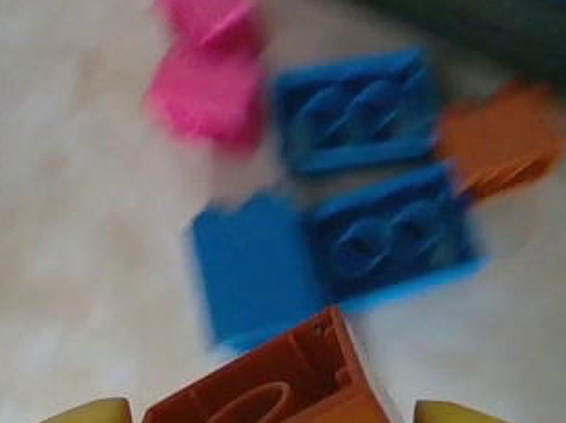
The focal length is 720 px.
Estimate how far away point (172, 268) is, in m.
0.242
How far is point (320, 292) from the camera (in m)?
0.205
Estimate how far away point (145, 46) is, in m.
0.271
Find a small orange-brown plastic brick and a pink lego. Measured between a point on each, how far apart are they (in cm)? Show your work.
Small orange-brown plastic brick: at (501, 144), depth ≈ 20.3 cm
Pink lego: at (201, 95), depth ≈ 22.5 cm
Difference in the image plane ≈ 8.8 cm
Depth difference = 22.5 - 20.3 = 2.2 cm
Total distance = √(difference in the image plane² + depth difference²) = √(8.8² + 2.2²) = 9.1 cm
